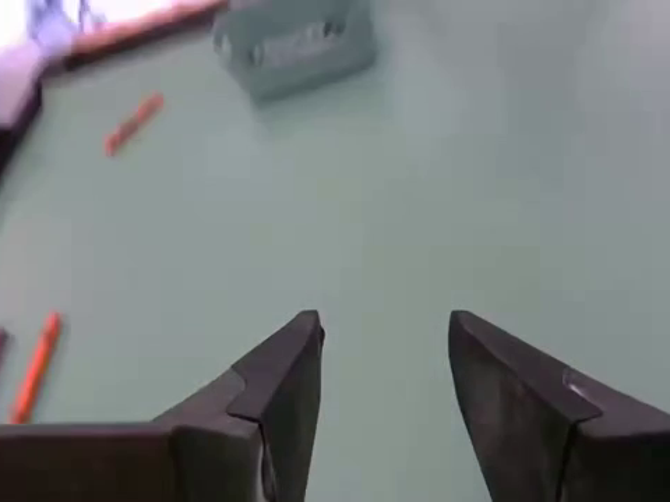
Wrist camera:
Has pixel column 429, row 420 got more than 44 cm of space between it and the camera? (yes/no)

no

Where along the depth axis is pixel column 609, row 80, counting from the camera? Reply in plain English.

Looking through the camera, pixel column 609, row 80 is about 33.1 cm away.

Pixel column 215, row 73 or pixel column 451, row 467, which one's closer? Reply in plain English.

Of pixel column 451, row 467 and pixel column 215, row 73, the one in front from the camera's view is pixel column 451, row 467.

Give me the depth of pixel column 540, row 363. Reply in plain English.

Seen from the camera, pixel column 540, row 363 lies at a depth of 7.6 cm.

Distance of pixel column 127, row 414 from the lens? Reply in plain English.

As far as I can tell, pixel column 127, row 414 is 27.0 cm from the camera.

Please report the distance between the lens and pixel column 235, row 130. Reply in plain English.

From the lens, pixel column 235, row 130 is about 43.1 cm away.

